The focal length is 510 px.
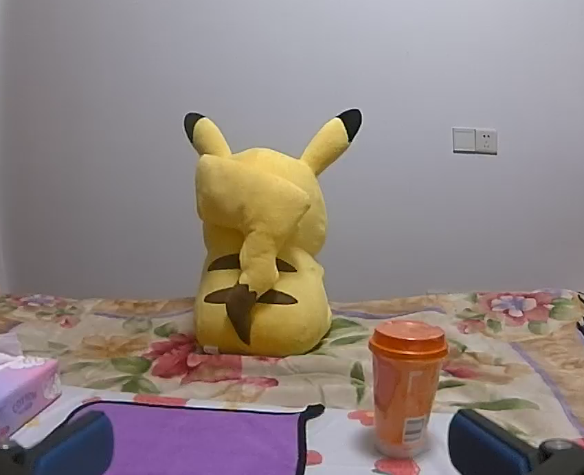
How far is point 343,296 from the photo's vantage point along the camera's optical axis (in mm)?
1898

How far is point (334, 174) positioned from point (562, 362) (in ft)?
3.917

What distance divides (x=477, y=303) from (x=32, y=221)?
1.768 meters

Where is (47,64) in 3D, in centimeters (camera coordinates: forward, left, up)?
(188.1, 101.4, 75.0)

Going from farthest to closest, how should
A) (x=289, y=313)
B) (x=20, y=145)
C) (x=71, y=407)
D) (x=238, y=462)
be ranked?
1. (x=20, y=145)
2. (x=289, y=313)
3. (x=71, y=407)
4. (x=238, y=462)

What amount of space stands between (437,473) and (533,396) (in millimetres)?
279

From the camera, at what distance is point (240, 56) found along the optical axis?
1822 mm

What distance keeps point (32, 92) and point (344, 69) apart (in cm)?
128.1

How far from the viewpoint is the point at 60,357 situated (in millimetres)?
839

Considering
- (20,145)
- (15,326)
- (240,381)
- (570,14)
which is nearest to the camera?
(240,381)

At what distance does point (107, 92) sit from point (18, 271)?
86.2 centimetres

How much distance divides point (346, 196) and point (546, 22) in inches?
42.41

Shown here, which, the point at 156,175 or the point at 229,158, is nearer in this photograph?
the point at 229,158

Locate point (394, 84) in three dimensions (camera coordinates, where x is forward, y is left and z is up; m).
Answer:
(1.790, -0.371, 0.565)

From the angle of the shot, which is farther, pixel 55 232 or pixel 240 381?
pixel 55 232

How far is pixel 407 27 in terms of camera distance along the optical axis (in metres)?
1.758

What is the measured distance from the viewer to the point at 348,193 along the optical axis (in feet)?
6.070

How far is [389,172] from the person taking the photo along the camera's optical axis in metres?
1.829

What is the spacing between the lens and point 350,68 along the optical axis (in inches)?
70.74

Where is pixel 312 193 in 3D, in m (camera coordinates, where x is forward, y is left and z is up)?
(0.908, -0.037, 0.079)

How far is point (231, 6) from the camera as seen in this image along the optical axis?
1799mm

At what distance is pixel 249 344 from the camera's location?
32.71 inches

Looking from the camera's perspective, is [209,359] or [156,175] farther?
[156,175]
